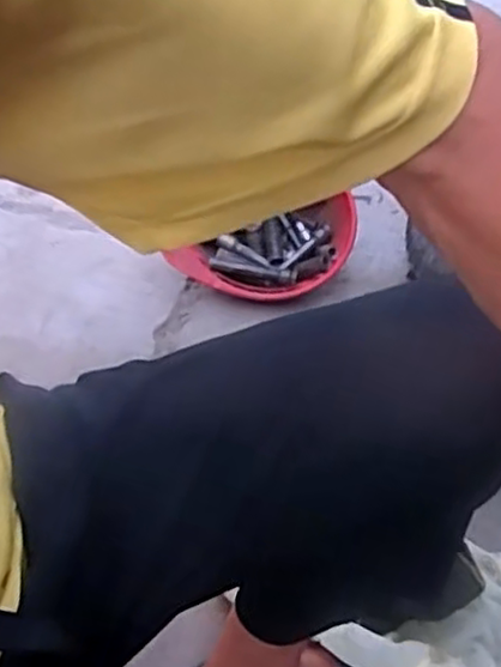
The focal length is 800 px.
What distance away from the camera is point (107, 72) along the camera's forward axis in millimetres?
269

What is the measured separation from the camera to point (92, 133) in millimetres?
293

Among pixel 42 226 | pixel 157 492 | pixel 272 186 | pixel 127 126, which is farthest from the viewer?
pixel 42 226

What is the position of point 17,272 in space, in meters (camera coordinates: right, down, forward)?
(-0.356, -0.091, 1.265)

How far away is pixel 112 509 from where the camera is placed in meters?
0.493

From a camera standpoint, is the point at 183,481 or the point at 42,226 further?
the point at 42,226

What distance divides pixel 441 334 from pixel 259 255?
71.5 centimetres

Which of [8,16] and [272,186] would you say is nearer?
[8,16]

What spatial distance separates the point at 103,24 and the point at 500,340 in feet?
1.137

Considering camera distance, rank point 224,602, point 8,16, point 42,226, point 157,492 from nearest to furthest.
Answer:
1. point 8,16
2. point 157,492
3. point 224,602
4. point 42,226

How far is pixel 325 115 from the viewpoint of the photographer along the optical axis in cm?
28.4

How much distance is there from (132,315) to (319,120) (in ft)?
3.047

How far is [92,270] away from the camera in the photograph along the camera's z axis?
1236 mm

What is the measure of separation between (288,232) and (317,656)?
671mm

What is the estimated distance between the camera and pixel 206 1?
0.247 metres

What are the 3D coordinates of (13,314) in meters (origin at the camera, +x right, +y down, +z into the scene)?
(-0.347, -0.026, 1.209)

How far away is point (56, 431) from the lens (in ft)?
1.764

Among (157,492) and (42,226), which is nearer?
(157,492)

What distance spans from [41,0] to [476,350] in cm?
35.8

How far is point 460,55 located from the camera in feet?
0.986

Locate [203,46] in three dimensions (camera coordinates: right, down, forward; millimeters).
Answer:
(-14, -88, 258)

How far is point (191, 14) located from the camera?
0.249 meters

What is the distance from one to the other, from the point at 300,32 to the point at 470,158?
9.1 centimetres
